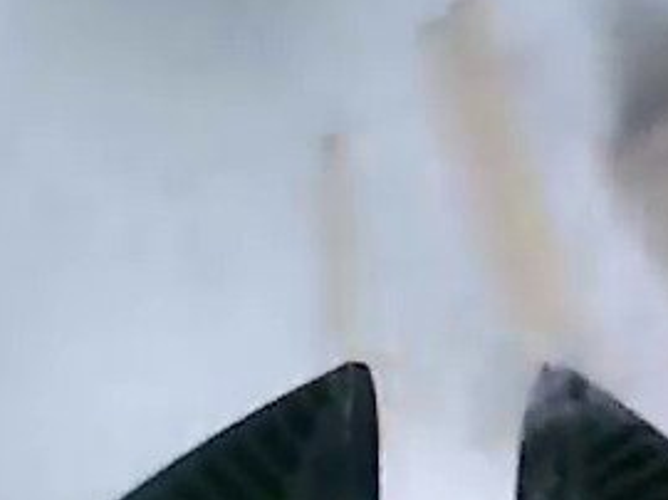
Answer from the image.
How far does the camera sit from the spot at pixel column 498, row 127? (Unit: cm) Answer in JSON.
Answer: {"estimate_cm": 28.5}
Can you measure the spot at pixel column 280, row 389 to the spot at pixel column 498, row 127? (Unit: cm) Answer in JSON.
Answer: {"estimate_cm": 8.6}
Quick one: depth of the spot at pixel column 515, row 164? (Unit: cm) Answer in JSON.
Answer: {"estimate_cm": 28.4}
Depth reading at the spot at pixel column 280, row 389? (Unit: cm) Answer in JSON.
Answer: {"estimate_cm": 27.2}
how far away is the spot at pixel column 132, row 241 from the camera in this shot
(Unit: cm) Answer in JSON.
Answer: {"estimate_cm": 27.1}
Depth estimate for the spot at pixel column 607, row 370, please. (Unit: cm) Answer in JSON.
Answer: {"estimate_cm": 28.1}
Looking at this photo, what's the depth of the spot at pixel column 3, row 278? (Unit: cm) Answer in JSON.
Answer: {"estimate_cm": 26.7}
